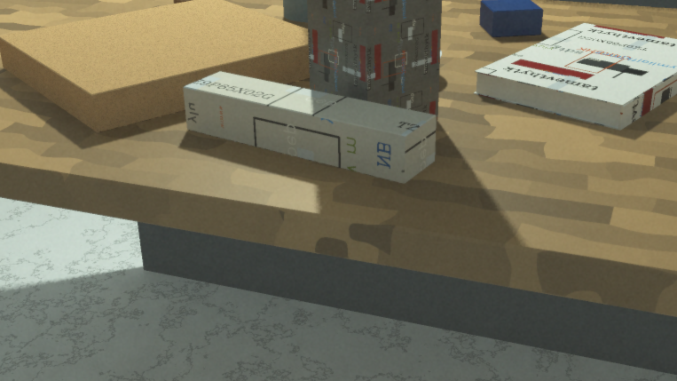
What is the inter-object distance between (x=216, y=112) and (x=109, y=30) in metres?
0.238

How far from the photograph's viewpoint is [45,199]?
0.648 m

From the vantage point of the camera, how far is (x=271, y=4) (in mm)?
1071

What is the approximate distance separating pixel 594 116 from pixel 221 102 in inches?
11.58

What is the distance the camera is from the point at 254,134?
0.665m

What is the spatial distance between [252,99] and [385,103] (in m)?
0.101

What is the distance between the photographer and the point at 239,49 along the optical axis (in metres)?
0.790

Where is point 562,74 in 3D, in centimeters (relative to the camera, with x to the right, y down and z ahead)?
(19.0, -9.9, 74.9)

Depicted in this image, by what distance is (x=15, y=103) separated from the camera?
768 millimetres

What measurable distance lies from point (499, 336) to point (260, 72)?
0.958 meters

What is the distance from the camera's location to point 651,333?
4.841 feet

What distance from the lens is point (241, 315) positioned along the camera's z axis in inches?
65.95

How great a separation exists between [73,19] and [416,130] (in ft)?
1.903

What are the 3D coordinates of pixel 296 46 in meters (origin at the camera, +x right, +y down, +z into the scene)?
(-0.038, -0.130, 0.795)

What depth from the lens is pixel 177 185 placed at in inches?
24.05

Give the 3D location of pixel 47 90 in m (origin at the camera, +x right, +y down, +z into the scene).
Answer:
(-0.255, -0.088, 0.770)

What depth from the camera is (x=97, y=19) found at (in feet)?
2.928
